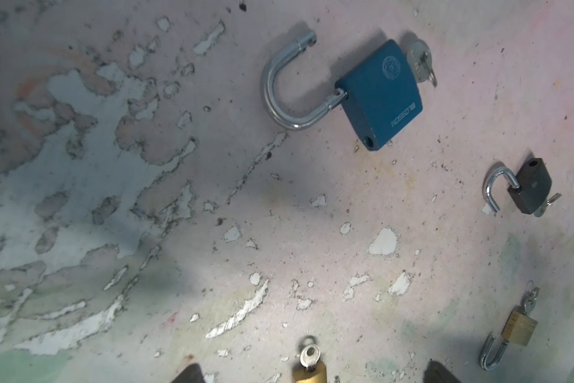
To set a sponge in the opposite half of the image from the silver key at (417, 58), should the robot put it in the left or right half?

left

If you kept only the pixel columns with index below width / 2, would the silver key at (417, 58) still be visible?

no

